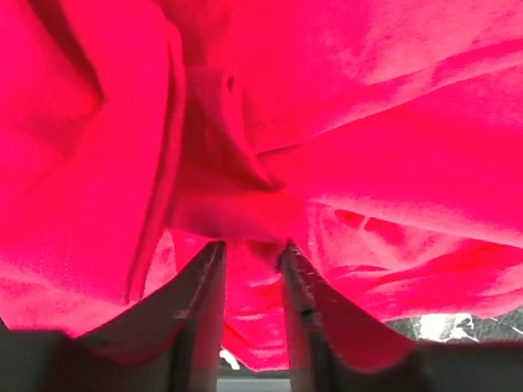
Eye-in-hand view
Q1. How far forward until the jaws are level with the red cloth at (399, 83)?
[1] 74 mm
[2] 42 mm
[3] 130 mm
[4] 24 mm
A1. 2

Q2. Is the red cloth on the gripper's line, within 30 mm?
[1] Yes
[2] No
A2. 2

